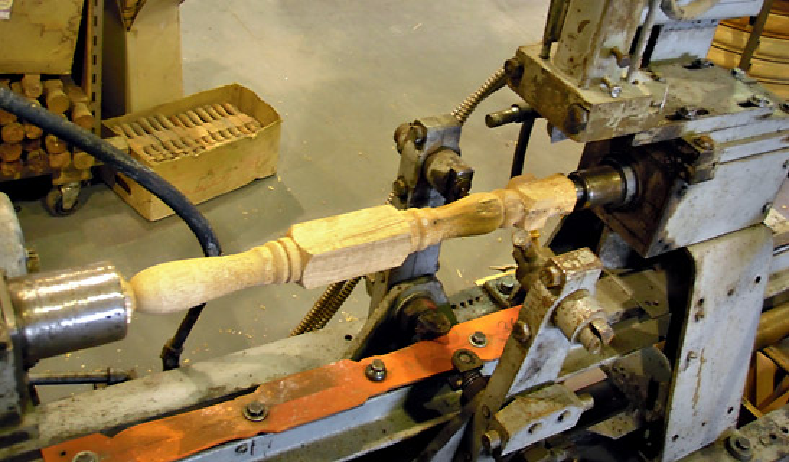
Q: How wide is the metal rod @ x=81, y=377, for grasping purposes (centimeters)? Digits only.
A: 2
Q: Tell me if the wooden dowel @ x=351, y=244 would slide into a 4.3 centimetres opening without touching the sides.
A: no
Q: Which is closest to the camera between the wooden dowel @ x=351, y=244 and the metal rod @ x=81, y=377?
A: wooden dowel
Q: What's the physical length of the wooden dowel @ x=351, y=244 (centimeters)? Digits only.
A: 62
